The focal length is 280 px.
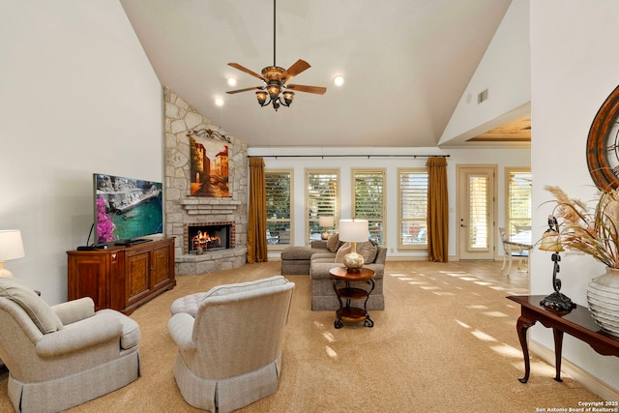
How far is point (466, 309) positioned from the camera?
372 cm

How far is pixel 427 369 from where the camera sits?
7.70 feet

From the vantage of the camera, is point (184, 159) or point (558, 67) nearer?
point (558, 67)

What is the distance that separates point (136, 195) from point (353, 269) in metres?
3.13

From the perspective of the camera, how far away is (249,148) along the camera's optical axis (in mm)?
6840

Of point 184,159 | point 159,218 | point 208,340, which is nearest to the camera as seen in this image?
point 208,340

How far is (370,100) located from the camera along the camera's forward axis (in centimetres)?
550

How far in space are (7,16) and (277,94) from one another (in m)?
2.66

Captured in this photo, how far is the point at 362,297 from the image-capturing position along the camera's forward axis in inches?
124

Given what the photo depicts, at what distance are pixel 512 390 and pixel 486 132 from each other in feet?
16.9

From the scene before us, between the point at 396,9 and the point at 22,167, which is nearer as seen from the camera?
the point at 22,167

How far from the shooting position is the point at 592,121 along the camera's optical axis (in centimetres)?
208

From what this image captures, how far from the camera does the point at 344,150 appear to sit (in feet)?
22.5

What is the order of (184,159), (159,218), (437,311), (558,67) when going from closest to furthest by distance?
(558,67) → (437,311) → (159,218) → (184,159)

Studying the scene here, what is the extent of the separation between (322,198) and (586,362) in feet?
17.2

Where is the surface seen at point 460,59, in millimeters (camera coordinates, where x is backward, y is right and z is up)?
(-4652, 2498, 2426)

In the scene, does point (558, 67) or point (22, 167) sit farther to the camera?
point (22, 167)

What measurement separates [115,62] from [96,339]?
3.95m

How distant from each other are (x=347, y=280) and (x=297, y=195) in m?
4.01

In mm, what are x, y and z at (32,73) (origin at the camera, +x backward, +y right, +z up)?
(-2947, -2897, 1385)

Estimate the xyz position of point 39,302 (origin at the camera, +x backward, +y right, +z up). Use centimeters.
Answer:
(-190, -182, -65)

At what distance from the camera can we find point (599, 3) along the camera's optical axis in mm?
2018

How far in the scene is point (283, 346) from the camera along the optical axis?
2.73m
